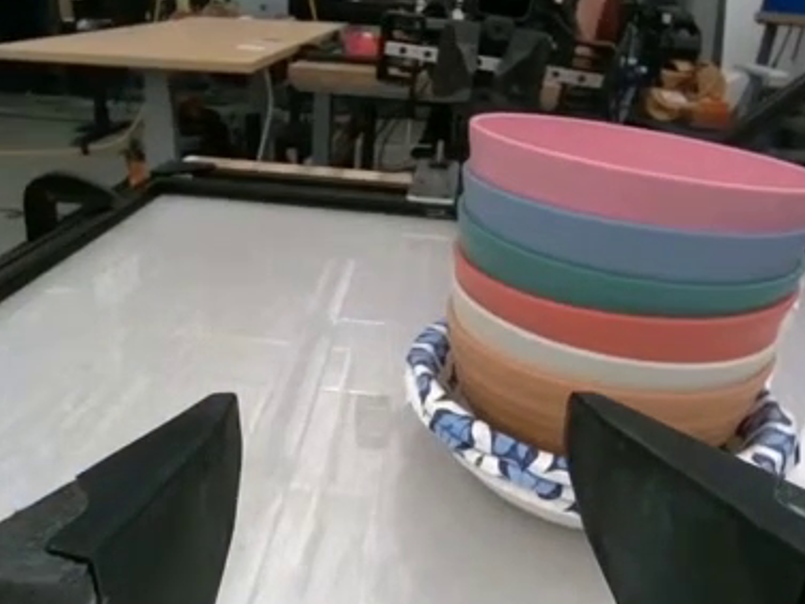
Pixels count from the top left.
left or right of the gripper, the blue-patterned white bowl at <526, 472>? Right
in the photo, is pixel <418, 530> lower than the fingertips Yes
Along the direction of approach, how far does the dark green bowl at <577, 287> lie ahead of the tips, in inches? 6.3 inches
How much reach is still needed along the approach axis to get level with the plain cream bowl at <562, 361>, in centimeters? 16.0 centimeters
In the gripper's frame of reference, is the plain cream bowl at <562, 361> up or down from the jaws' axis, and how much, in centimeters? Down by 6.1 centimeters
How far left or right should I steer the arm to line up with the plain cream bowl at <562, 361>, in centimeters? Right by 8.0 centimeters
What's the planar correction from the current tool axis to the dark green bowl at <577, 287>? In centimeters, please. Right by 8.2 centimeters; down by 2.9 centimeters
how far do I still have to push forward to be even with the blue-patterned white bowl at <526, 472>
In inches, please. 6.0 inches
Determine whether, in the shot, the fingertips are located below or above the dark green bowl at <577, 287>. Below
